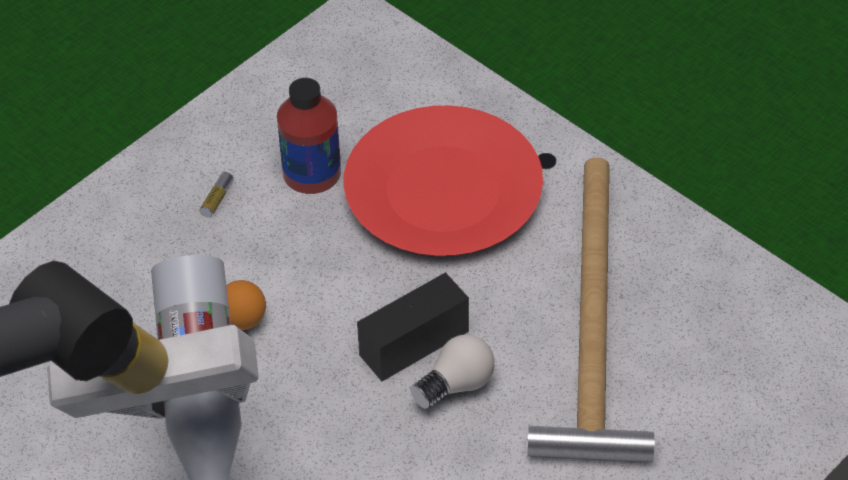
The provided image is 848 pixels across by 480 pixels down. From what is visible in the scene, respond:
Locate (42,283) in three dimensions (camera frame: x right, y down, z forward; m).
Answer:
(-0.259, 0.029, 1.396)

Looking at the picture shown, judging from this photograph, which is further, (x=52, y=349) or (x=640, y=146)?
(x=640, y=146)

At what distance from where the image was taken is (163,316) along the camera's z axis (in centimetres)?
165.8

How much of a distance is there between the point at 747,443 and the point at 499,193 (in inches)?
14.25

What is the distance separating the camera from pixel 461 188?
201.6cm

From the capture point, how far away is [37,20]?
10.196ft

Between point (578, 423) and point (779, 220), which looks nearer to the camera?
point (578, 423)

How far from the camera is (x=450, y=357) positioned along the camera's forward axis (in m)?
1.835

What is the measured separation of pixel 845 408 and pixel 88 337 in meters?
0.768

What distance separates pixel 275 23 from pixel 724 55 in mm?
671

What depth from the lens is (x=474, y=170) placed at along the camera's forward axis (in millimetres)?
2031

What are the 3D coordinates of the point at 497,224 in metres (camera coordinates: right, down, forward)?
(0.071, -0.015, 1.976)

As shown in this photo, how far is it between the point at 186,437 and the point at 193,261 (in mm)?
144

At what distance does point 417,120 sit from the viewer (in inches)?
81.07

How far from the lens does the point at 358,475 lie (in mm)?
1811

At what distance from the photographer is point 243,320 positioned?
1886mm

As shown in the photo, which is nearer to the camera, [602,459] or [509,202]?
[602,459]
